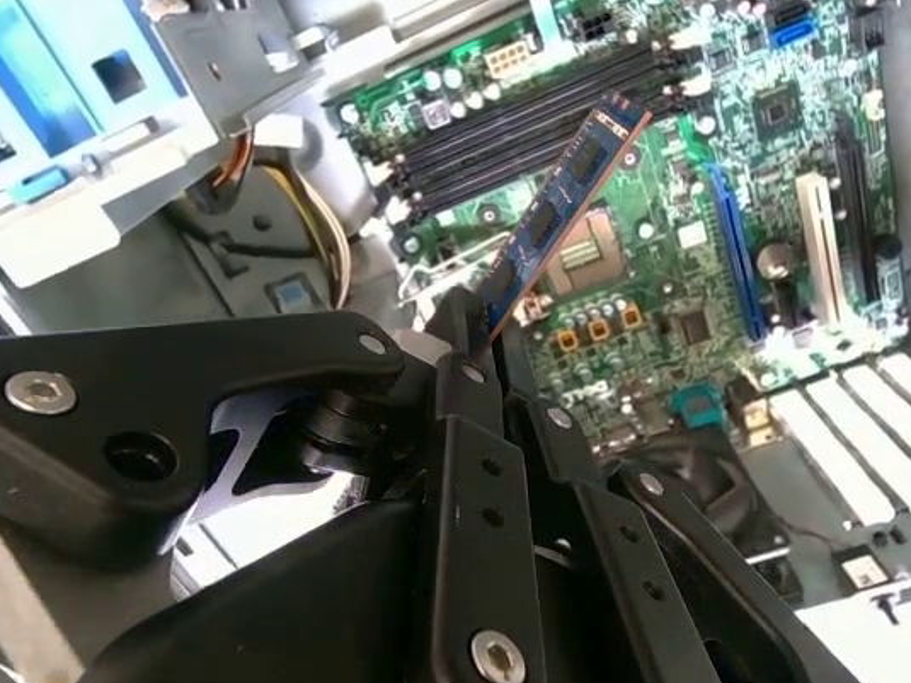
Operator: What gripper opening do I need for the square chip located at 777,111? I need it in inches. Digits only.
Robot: 0.9
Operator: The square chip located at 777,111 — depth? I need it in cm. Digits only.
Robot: 32.1
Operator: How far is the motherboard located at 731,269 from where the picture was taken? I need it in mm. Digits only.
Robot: 359
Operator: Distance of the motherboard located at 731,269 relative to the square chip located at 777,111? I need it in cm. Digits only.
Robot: 8.1
